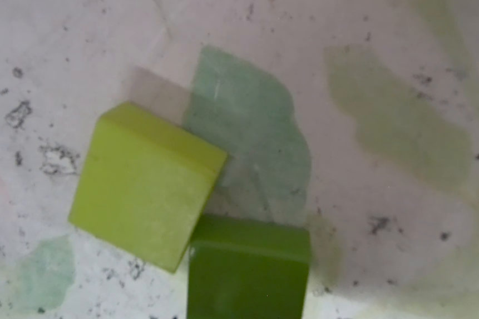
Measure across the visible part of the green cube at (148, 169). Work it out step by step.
True size ~ 3.2 cm
Edges: (114, 245), (169, 123)
Size in pixels = sqrt((169 - 114)**2 + (245 - 123)**2) = 134 px
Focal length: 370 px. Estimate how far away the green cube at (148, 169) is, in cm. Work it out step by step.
Distance = focal length * true size / size in pixels = 370 * 3.2 / 134 = 8.8 cm
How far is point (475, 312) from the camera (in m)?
0.104
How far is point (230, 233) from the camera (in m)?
0.096
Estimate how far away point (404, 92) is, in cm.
9.0
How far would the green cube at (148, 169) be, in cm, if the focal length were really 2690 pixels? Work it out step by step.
Distance = focal length * true size / size in pixels = 2690 * 3.2 / 134 = 64.2 cm
